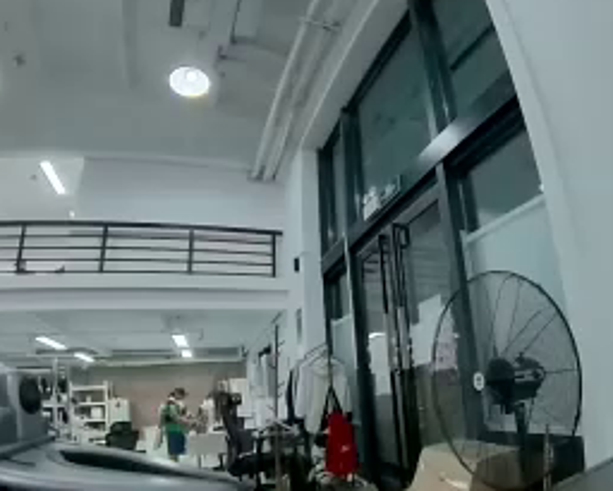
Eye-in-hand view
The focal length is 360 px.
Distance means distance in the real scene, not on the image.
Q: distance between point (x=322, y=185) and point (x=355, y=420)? ~10.9 feet
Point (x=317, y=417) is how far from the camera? ~10.6 feet
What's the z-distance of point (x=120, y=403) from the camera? ~16.2 feet
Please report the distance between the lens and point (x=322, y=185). ~17.6 feet
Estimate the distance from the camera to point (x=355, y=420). ~10.8 feet
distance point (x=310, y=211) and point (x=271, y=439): ~10.2 feet
